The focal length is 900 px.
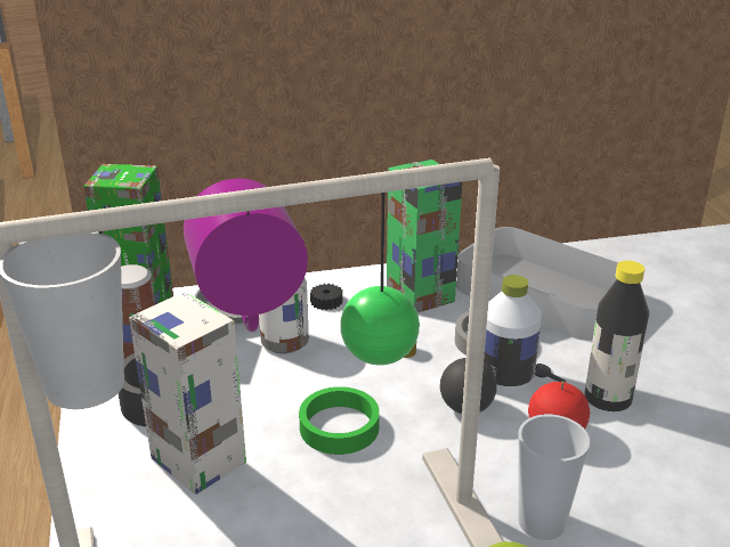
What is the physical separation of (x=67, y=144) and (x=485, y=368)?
2.690 feet

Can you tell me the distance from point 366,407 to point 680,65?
0.991m

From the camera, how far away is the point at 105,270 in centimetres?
61.7

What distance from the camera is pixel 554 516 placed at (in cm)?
87.9

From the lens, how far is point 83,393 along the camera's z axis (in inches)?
25.92

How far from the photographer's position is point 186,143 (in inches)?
59.60

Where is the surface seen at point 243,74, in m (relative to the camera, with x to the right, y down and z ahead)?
(-0.199, -0.326, 1.478)

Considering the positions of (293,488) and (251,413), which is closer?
(293,488)

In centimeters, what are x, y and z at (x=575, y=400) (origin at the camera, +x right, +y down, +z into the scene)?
(23.3, 14.1, 99.7)

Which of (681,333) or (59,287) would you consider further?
(681,333)

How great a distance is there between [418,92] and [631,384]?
27.90 inches

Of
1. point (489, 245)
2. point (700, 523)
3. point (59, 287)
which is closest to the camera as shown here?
point (59, 287)

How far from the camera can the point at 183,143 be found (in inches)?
59.55

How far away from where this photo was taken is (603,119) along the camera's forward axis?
167.6 cm

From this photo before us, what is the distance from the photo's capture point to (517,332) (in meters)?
1.049

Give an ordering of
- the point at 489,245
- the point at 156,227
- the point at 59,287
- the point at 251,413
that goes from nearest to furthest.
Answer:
the point at 59,287
the point at 489,245
the point at 251,413
the point at 156,227

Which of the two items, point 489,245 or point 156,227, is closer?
point 489,245

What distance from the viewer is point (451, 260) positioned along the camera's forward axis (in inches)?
48.86

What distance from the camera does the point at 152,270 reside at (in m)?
1.150

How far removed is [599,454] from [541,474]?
187mm

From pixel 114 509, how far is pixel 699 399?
27.14 inches

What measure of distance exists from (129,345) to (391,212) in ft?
1.286

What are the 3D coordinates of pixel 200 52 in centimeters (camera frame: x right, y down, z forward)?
(-26.4, -35.3, 144.5)
